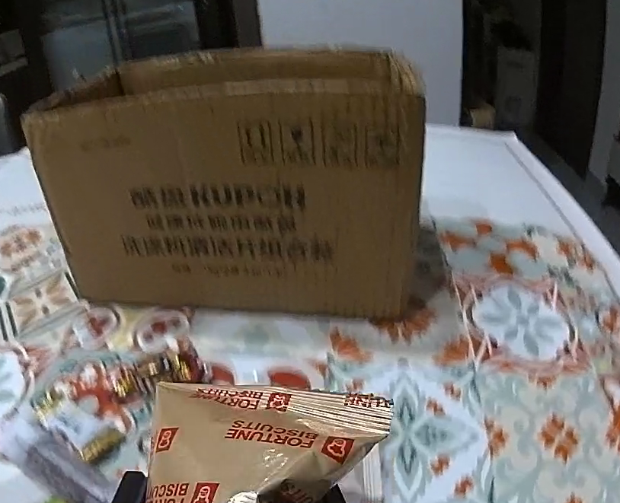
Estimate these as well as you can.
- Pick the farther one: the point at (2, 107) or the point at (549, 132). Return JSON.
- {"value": "point at (549, 132)"}
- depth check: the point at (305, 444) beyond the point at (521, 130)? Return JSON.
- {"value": false}
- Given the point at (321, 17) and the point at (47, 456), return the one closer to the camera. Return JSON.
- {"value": "point at (47, 456)"}
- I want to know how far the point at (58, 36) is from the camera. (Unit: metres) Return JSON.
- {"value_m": 1.4}
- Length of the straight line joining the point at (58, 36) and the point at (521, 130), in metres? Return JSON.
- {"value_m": 3.0}
